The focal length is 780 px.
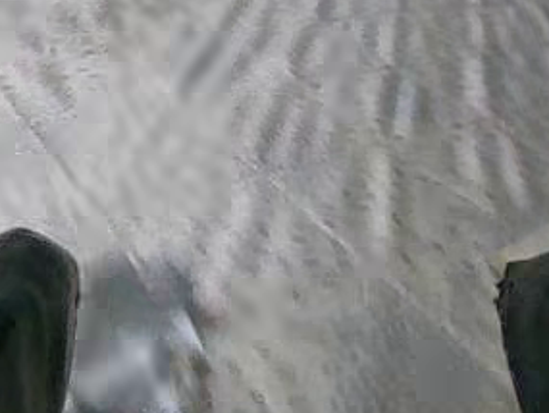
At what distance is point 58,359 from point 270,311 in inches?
10.37

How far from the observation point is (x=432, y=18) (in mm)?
718

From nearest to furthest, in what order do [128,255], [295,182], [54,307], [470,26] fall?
[54,307]
[128,255]
[295,182]
[470,26]

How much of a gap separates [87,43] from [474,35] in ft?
1.09

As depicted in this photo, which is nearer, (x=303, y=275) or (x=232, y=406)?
(x=232, y=406)

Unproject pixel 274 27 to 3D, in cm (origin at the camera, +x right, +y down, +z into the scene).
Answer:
(-0.1, -14.5, 64.8)

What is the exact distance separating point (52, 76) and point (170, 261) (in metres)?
0.22

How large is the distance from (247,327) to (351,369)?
48 mm

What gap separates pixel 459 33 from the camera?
2.275ft

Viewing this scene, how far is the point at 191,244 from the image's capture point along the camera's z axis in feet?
1.27

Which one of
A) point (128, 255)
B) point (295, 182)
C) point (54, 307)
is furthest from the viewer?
point (295, 182)

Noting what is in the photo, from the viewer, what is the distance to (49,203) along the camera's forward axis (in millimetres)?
402

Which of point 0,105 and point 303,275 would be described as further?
point 0,105

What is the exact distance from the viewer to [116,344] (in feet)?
1.03

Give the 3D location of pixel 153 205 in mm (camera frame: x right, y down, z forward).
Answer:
(-65, 0, 411)

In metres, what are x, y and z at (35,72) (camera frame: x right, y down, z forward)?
(-0.164, -0.091, 0.529)

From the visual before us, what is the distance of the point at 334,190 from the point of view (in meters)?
0.45

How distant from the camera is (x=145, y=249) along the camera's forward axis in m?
0.38

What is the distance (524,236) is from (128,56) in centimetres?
30.4

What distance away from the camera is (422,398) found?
0.32 m

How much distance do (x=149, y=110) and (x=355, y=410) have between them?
0.871ft

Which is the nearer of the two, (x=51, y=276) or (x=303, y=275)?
(x=51, y=276)

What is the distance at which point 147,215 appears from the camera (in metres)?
0.40
